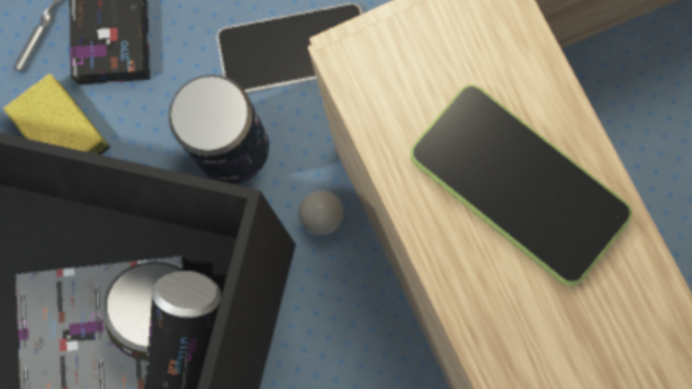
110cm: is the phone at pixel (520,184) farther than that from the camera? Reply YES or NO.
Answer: NO.
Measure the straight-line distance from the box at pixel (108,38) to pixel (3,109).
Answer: Around 12.2cm.
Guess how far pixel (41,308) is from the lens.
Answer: Around 84.4cm.
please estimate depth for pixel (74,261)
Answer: Around 89.0cm.
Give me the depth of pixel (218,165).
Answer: Around 83.0cm.
